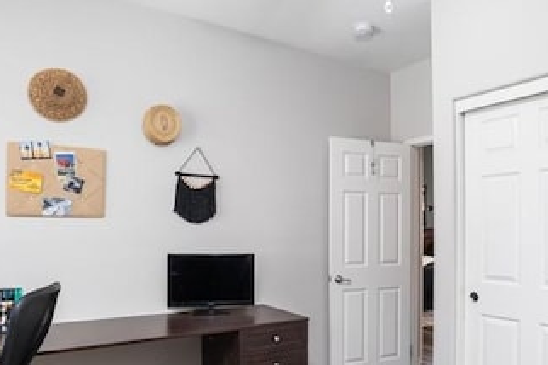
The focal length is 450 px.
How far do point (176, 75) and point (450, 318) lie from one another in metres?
2.43

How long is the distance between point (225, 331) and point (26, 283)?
1188 millimetres

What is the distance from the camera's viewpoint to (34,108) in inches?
112

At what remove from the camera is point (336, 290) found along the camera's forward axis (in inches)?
140

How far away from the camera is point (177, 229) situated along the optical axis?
10.4 feet

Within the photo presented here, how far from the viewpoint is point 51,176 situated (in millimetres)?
2849

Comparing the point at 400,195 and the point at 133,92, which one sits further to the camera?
the point at 400,195

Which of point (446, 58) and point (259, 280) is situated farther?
point (259, 280)

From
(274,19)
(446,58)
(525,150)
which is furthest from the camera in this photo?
(274,19)

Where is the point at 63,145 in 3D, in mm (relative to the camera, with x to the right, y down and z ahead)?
(-1246, -195, 2901)

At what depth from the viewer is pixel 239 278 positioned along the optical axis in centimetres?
311

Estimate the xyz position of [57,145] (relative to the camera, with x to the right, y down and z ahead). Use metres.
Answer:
(-1.28, -0.19, 2.88)

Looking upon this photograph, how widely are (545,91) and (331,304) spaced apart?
217 centimetres

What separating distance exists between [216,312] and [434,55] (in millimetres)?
2223

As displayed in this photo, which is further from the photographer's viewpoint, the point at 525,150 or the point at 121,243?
the point at 121,243

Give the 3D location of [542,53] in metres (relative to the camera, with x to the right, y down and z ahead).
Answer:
(1.39, -0.65, 2.29)

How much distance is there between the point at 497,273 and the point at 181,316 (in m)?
2.00

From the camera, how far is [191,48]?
3.37 m

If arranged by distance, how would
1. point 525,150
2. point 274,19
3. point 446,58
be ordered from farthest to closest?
point 274,19 > point 446,58 > point 525,150

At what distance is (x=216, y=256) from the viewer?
10.1 feet

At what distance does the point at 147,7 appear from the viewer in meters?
3.26

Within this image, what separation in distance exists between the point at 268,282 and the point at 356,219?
90 cm

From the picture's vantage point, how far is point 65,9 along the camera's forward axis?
3.03 m
